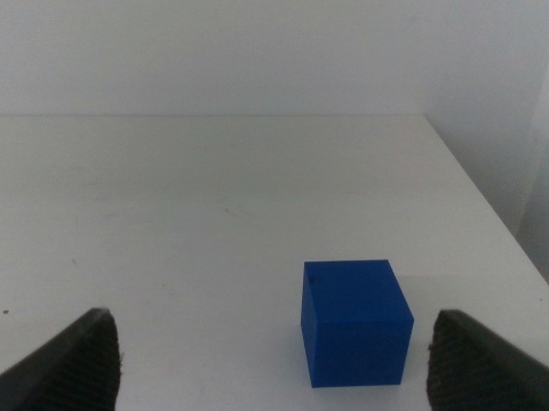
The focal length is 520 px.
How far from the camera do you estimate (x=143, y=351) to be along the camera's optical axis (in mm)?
306

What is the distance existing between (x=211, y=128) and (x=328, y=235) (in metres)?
0.248

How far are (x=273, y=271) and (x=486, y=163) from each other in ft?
1.419

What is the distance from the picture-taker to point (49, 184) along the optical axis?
0.476m

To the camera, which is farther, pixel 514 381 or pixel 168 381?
pixel 168 381

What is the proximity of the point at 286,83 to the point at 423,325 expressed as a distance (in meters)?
0.374

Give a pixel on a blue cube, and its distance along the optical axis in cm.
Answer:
(356, 327), 26.0 cm

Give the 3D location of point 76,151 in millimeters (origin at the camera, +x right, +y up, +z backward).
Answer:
(-211, 58, -539)

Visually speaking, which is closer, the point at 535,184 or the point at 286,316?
the point at 286,316

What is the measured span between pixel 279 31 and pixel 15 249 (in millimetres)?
370

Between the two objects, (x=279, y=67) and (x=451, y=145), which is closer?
(x=279, y=67)

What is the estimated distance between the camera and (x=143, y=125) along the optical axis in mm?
604

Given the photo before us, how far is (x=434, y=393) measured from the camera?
4.68 inches

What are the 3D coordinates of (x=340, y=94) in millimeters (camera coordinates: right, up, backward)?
(79, 135, -633)

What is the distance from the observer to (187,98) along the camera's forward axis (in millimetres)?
625

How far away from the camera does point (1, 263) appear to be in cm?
37.4

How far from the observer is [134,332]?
31.9 centimetres

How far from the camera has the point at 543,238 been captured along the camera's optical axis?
663mm
